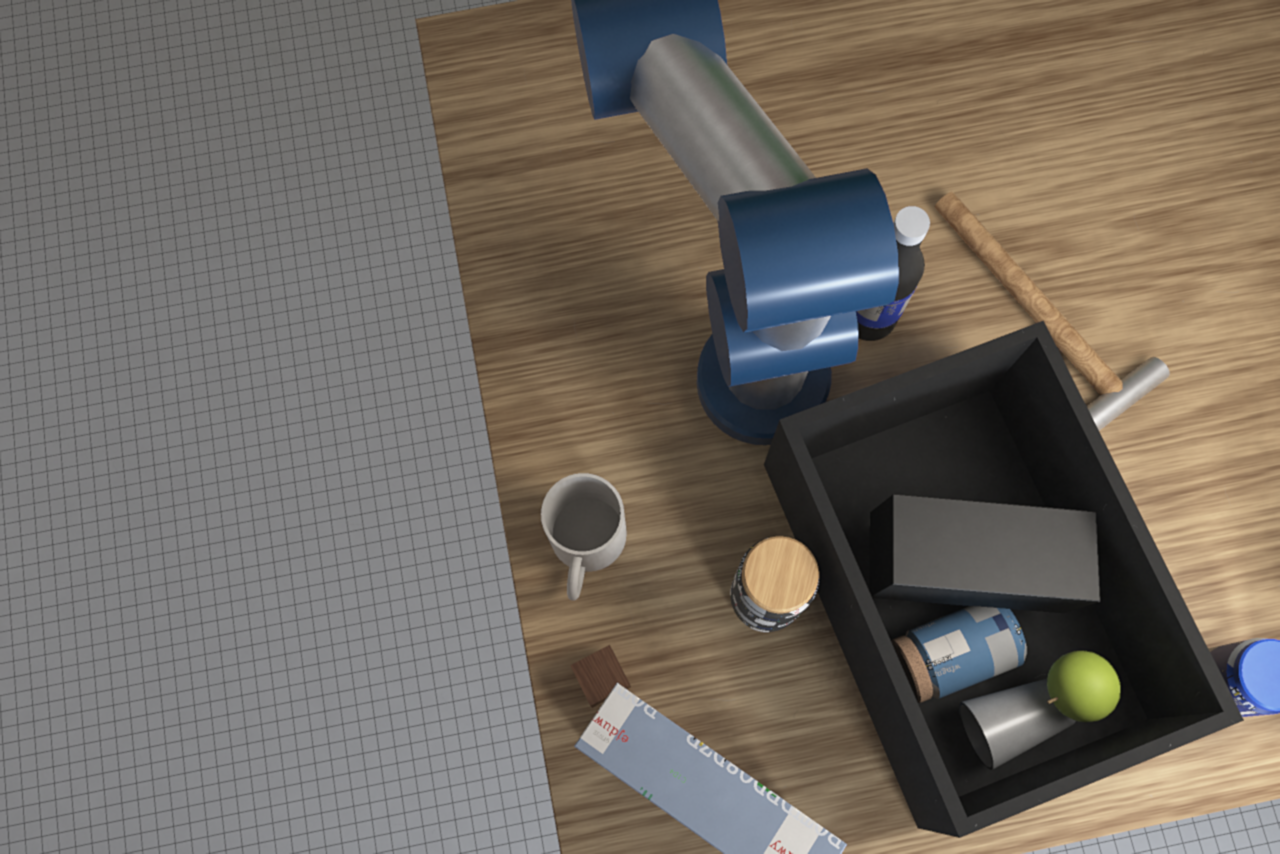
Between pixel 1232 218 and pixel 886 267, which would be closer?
pixel 886 267

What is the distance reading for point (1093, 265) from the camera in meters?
1.329

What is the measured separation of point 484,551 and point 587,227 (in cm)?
91.5

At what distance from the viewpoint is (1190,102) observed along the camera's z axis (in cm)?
137.9

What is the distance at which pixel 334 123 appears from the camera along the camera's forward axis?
7.700ft

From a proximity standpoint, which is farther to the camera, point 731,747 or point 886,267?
point 731,747

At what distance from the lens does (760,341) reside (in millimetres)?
1063

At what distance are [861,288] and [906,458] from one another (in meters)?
0.402

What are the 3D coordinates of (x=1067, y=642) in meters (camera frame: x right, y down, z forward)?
(0.419, 0.211, 1.222)

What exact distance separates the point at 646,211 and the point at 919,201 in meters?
0.296

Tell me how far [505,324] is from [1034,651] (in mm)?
630

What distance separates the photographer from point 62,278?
2270mm

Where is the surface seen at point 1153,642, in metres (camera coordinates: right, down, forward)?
(0.464, 0.195, 1.126)

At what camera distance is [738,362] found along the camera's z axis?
1071mm

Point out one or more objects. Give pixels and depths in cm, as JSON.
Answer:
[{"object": "jar", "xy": [960, 650], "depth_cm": 115.4}, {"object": "mug", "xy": [584, 525], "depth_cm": 125.7}]

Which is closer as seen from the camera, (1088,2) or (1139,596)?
(1139,596)

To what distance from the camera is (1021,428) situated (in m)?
1.244

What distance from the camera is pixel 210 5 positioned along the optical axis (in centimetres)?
241.7
